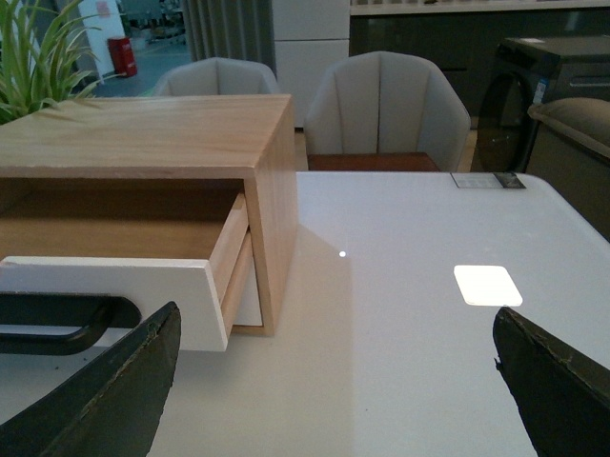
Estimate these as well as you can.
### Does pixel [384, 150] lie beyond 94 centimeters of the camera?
Yes

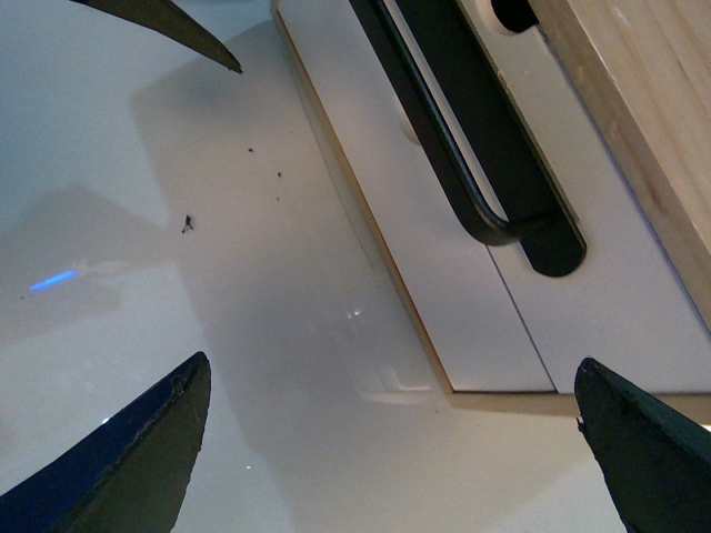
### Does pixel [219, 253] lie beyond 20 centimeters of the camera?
Yes

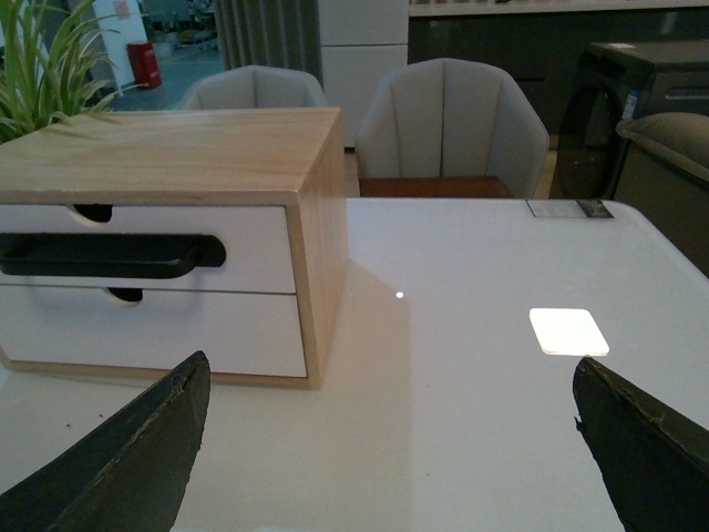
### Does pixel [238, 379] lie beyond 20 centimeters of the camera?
Yes

